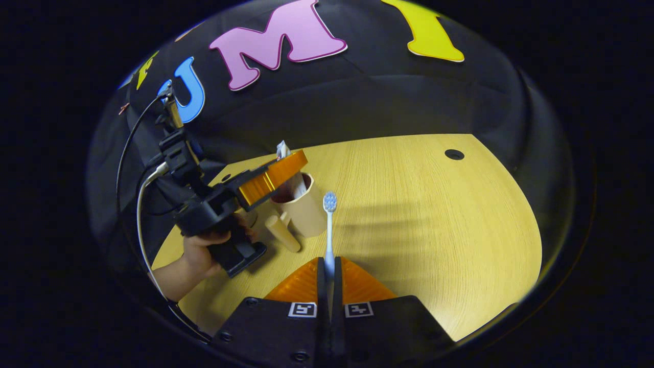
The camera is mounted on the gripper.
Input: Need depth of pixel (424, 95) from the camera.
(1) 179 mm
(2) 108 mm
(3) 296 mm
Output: (3)
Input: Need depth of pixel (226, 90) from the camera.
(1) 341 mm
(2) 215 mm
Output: (1)
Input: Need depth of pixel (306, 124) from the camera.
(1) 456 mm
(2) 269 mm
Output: (1)
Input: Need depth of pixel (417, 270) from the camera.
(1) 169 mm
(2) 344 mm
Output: (1)
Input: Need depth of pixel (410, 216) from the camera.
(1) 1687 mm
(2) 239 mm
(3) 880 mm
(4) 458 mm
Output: (2)
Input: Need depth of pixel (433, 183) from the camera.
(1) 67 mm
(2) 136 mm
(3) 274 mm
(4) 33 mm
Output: (3)
